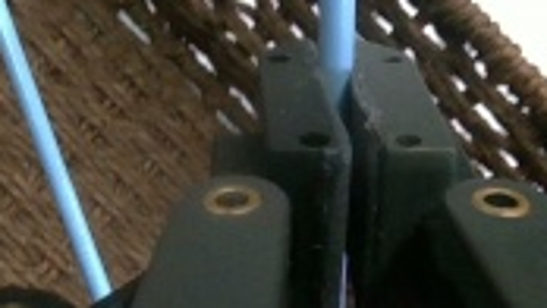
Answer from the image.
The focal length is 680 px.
i need the depth for the point at x=315, y=209
A) 0.090 m
B) 0.051 m
C) 0.029 m
Answer: A
how far apart the point at x=284, y=265 and the point at x=366, y=48
A) 0.033 m
B) 0.057 m
C) 0.019 m
Answer: B
Could you estimate how far the point at x=366, y=48 is from the camera?
A) 0.073 m
B) 0.117 m
C) 0.029 m
D) 0.046 m
Answer: B
